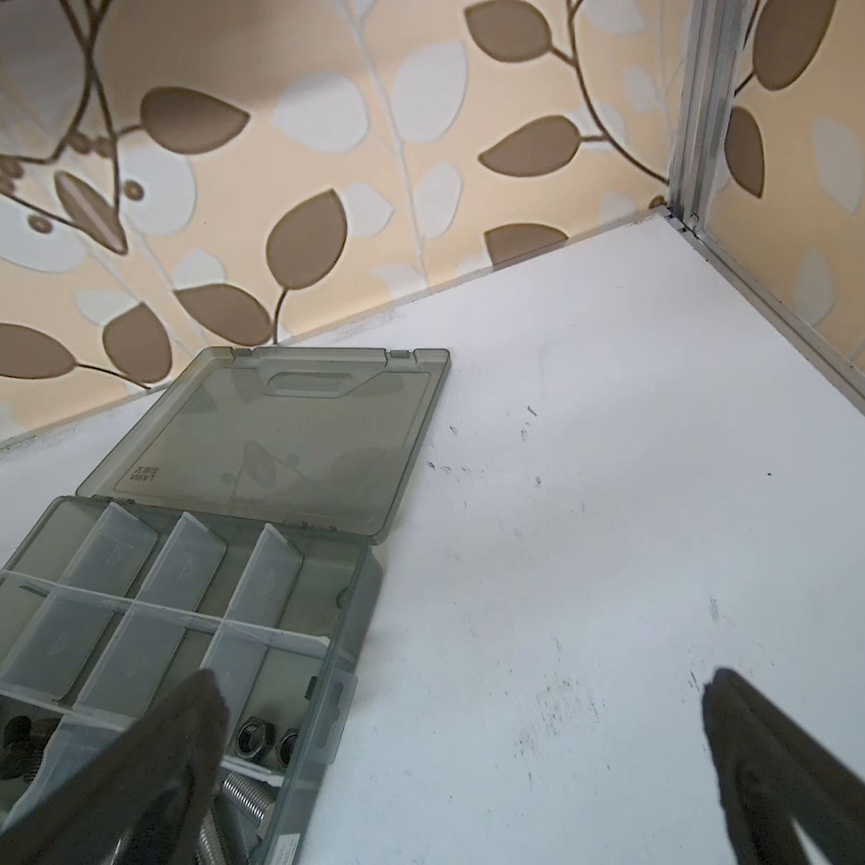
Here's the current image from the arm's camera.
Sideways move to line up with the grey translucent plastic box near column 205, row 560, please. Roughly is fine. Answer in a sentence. The sideways correction needed to align the end effector with the grey translucent plastic box is 200 mm left.
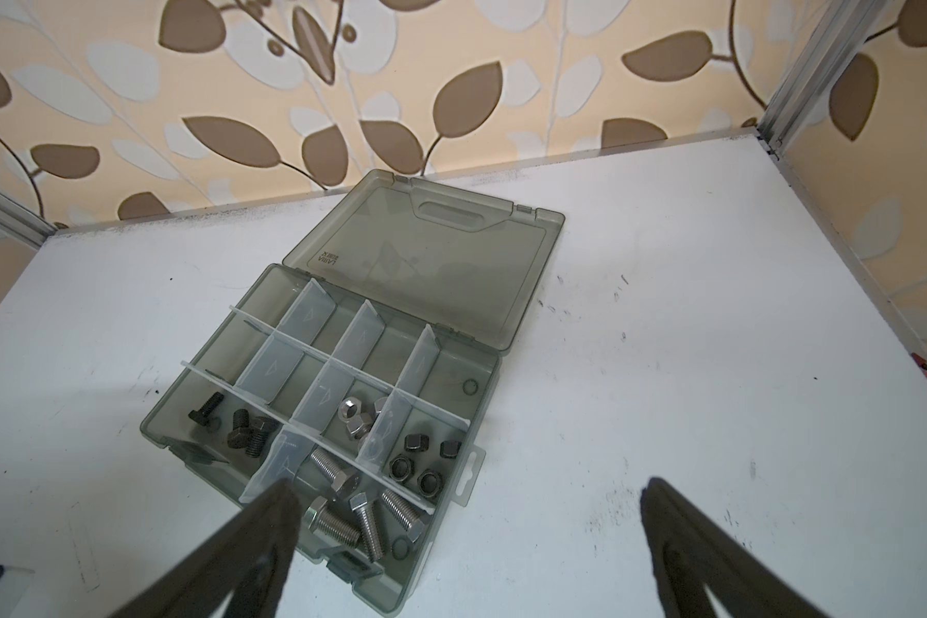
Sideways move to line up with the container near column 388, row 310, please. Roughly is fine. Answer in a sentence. The sideways correction needed to align the end effector with the container is 83 mm left.
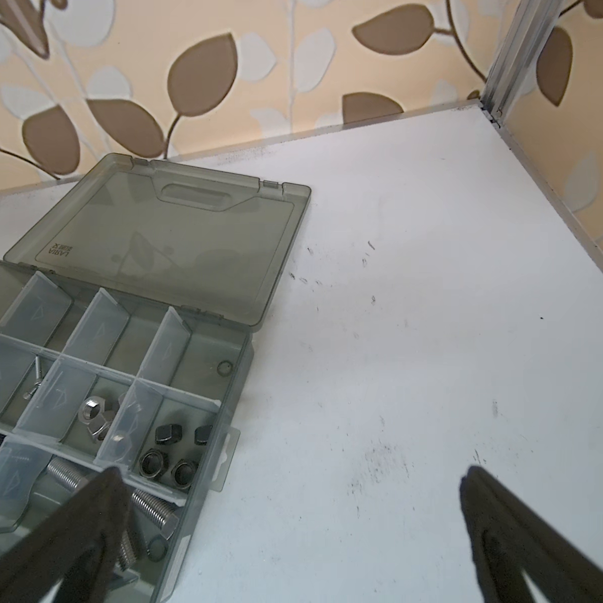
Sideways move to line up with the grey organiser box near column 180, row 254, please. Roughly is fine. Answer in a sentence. The sideways correction needed to align the end effector with the grey organiser box is 129 mm left.
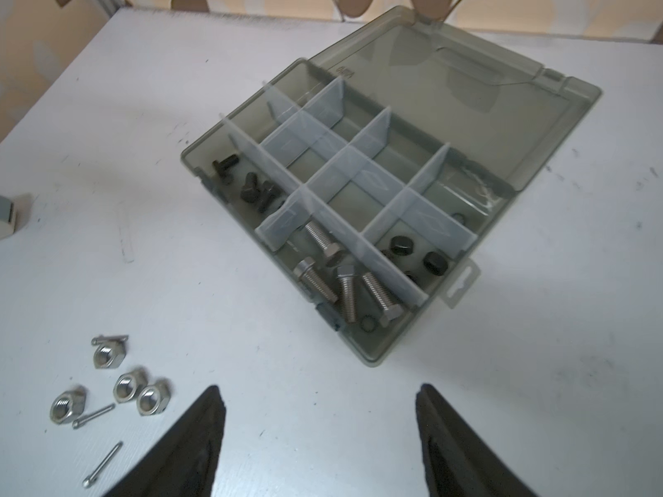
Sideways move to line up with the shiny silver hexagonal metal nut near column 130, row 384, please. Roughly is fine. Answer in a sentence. The sideways correction needed to align the end effector with the shiny silver hexagonal metal nut near column 130, row 384 is 184 mm left.
